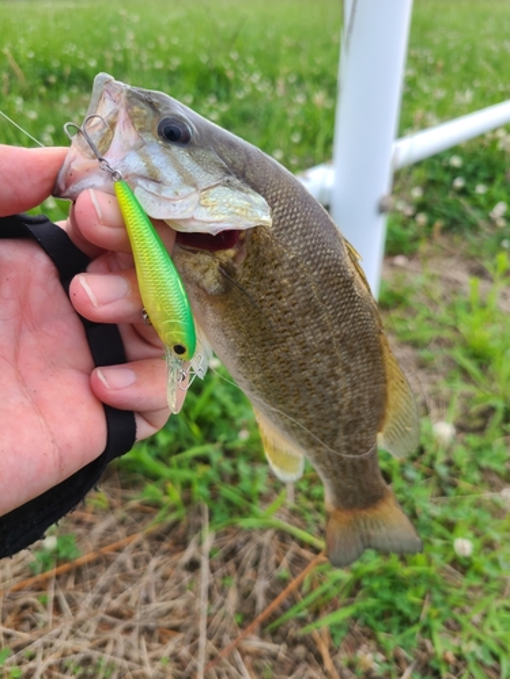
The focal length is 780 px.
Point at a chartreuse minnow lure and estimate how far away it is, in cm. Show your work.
Pixel: (157, 283)
Opposite edges: (94, 114), (192, 380)
Span in pixels = sqrt((192 - 94)^2 + (380 - 114)^2) = 283 px
Physical span ≈ 7.3 cm
Depth = focal length * physical span / span in pixels = 780 * 7.3 / 283 = 20.1 cm
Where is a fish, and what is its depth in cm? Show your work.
Pixel: (267, 302)
Opposite edges: (104, 74), (418, 550)
Span in pixels = sqrt((418 - 104)^2 + (550 - 74)^2) = 570 px
Physical span ≈ 16.7 cm
Depth = focal length * physical span / span in pixels = 780 * 16.7 / 570 = 22.9 cm
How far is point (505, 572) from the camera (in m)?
0.311
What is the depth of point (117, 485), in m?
0.330
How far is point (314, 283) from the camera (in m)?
0.226
